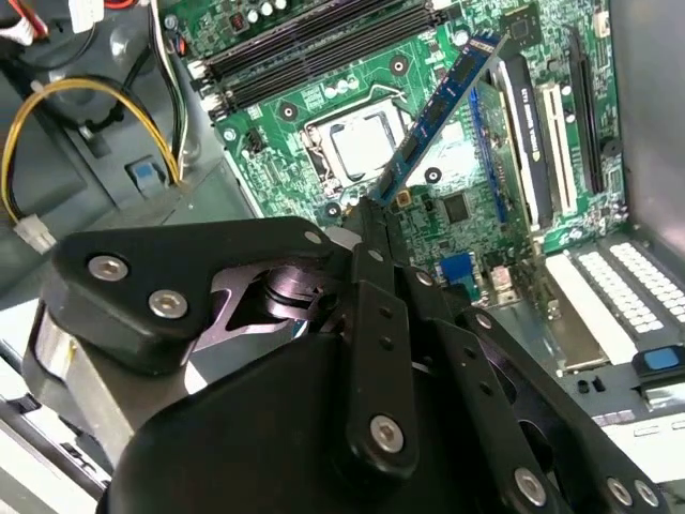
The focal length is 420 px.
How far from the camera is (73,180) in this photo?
295 millimetres

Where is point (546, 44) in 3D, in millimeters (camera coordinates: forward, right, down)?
(247, 121, -124)

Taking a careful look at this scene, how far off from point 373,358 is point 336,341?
1.3 centimetres

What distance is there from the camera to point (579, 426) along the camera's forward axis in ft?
0.299

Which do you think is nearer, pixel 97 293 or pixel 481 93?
pixel 97 293

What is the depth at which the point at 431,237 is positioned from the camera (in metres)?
0.317

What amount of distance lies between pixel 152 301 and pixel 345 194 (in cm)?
23.8

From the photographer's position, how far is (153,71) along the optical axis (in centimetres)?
27.5

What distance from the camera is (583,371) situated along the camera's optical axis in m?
0.225

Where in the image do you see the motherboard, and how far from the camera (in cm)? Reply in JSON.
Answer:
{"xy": [273, 80], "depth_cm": 26.3}

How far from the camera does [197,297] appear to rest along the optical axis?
0.251 ft

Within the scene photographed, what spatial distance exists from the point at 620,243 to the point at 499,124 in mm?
154

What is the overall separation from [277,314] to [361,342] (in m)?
0.038

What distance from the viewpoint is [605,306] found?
0.255 m

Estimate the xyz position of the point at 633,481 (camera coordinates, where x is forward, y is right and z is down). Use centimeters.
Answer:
(8.2, 5.7, 4.4)

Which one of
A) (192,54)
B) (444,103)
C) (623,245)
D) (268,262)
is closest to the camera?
(268,262)

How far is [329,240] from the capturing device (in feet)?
0.396

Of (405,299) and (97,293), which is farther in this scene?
(405,299)
